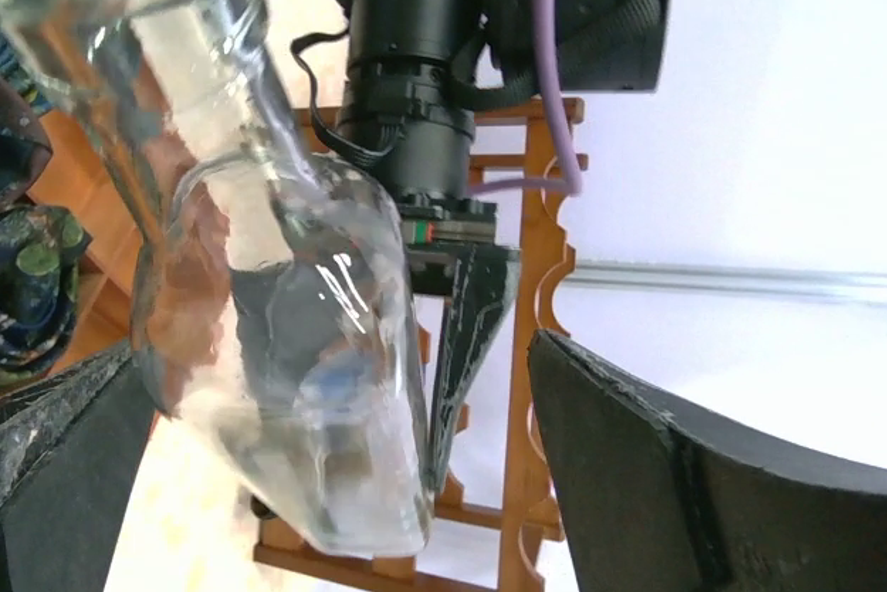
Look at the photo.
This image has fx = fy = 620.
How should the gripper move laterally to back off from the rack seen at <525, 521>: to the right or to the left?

left

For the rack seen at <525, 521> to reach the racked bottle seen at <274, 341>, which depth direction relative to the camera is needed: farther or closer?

closer

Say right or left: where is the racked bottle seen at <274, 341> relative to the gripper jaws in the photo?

left

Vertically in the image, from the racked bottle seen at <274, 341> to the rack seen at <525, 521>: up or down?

down

